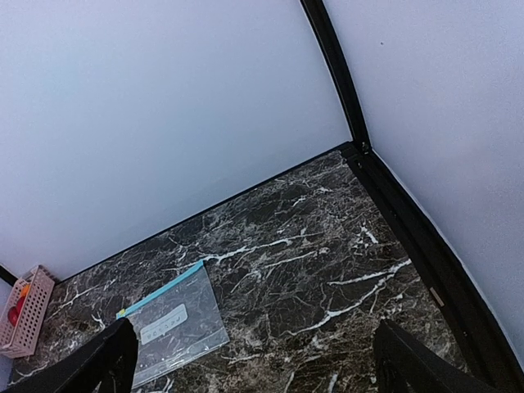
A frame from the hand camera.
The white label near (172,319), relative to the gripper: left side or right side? Relative to my fingers, the white label near (172,319) is on my left.
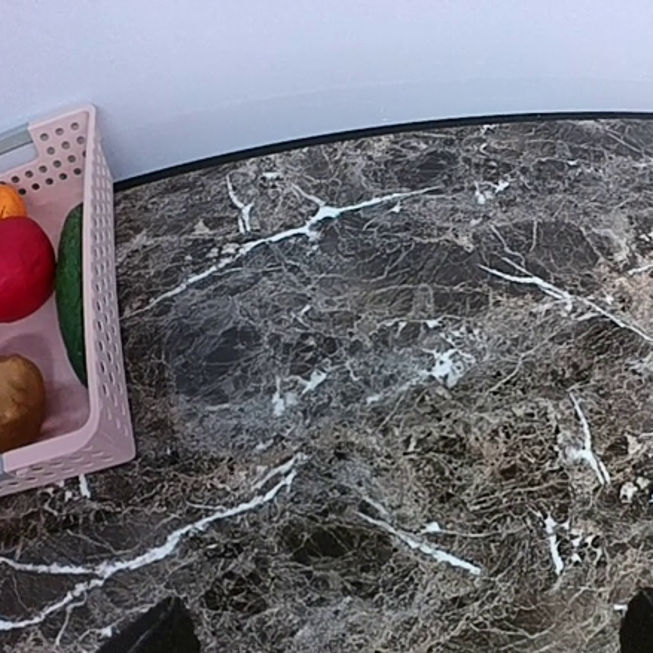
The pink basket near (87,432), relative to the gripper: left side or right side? Relative to my fingers, the pink basket near (87,432) is on my left.
